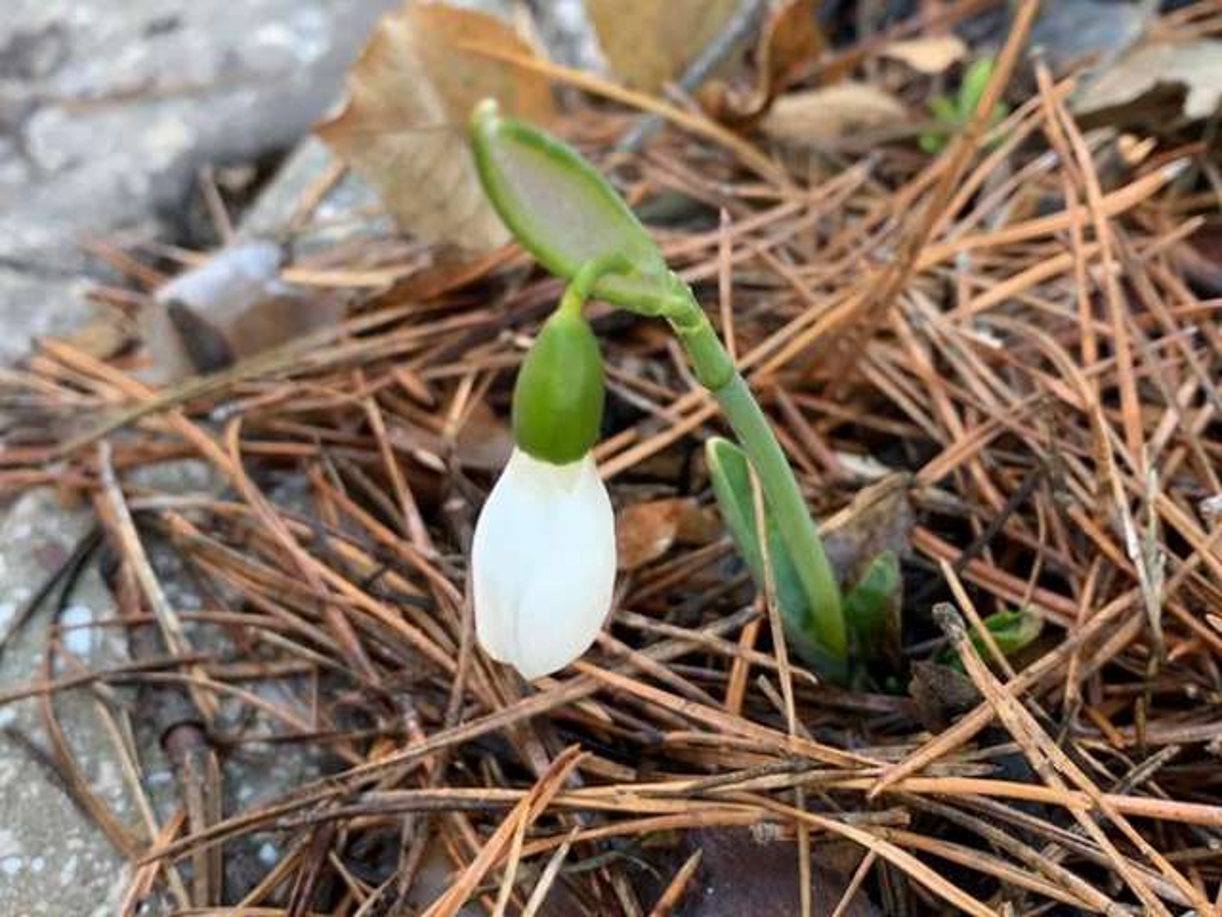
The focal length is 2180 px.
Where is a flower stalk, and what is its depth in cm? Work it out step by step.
Position in the image: (650, 287)
Endpoints: (489, 104), (850, 648)
Apparent size = sqrt((850 - 489)^2 + (648 - 104)^2) = 653 px
Real size ≈ 5.1 cm
Distance = focal length * real size / apparent size = 2180 * 5.1 / 653 = 17.0 cm
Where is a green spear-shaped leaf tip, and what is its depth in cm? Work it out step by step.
Position in the image: (778, 554)
Endpoints: (709, 438), (835, 679)
Apparent size = sqrt((835 - 709)^2 + (679 - 438)^2) = 272 px
Real size ≈ 2.5 cm
Distance = focal length * real size / apparent size = 2180 * 2.5 / 272 = 20.0 cm
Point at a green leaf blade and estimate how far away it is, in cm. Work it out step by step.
Position in the image: (566, 209)
Endpoints: (472, 121), (663, 302)
Apparent size = sqrt((663 - 472)^2 + (302 - 121)^2) = 263 px
Real size ≈ 2.0 cm
Distance = focal length * real size / apparent size = 2180 * 2.0 / 263 = 16.6 cm
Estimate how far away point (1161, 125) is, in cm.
24.6
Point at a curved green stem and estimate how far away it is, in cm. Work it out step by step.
Position in the image: (764, 467)
Endpoints: (676, 279), (844, 661)
Apparent size = sqrt((844 - 676)^2 + (661 - 279)^2) = 417 px
Real size ≈ 3.5 cm
Distance = focal length * real size / apparent size = 2180 * 3.5 / 417 = 18.3 cm
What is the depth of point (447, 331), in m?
0.238
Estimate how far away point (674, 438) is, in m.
0.221
